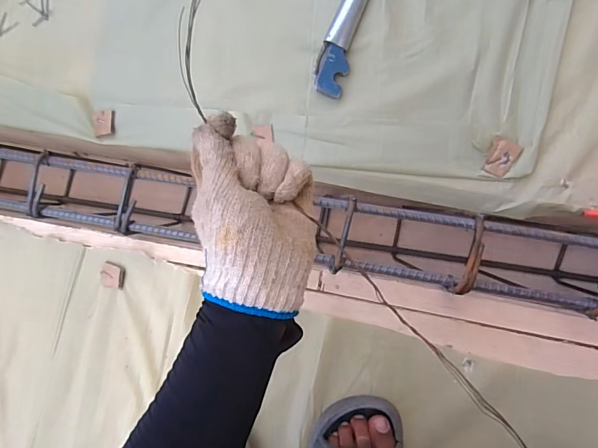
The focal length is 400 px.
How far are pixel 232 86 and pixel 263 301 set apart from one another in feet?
1.298

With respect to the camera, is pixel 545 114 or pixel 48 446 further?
pixel 48 446

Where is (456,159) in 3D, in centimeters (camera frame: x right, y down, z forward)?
(20.8, -8.6, 54.4)

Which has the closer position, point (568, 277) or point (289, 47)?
point (289, 47)

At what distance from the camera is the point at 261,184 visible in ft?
0.991

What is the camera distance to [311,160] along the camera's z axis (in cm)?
55.7

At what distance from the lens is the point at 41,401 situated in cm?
59.5

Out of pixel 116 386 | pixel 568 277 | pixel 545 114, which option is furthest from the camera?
pixel 568 277

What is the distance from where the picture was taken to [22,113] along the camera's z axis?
61.3 centimetres

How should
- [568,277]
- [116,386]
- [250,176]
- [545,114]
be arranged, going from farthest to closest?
1. [568,277]
2. [116,386]
3. [545,114]
4. [250,176]

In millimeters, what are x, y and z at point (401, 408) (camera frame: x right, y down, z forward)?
(134, 243, 550)

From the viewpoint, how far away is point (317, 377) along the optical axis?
0.546 meters

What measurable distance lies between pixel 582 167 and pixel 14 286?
0.822m

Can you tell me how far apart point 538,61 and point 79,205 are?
2.832ft

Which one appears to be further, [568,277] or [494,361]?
[568,277]

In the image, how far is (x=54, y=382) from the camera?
1.951 ft

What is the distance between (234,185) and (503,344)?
0.435 meters

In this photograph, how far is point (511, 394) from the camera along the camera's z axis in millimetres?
524

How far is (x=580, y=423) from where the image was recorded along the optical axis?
1.685ft

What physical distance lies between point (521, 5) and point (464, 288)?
14.29 inches

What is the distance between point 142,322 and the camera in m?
0.573

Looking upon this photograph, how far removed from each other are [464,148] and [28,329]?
26.90 inches

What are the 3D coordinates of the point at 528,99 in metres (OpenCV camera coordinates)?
(0.292, -0.159, 0.527)
